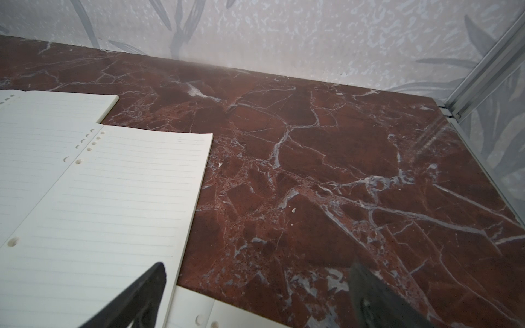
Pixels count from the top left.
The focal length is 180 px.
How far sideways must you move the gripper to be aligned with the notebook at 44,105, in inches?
Left: 12.9 inches.
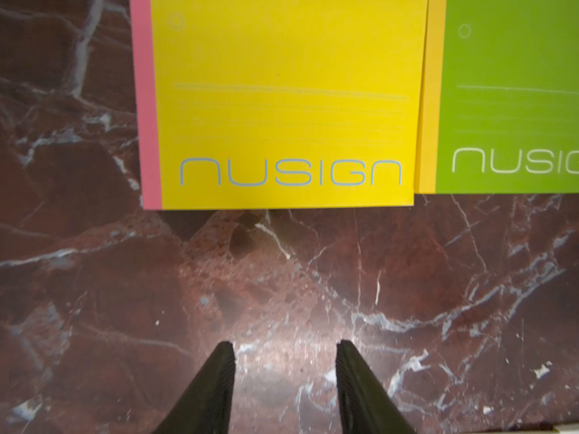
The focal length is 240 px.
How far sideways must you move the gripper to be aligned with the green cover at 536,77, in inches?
Right: 5.8 inches.
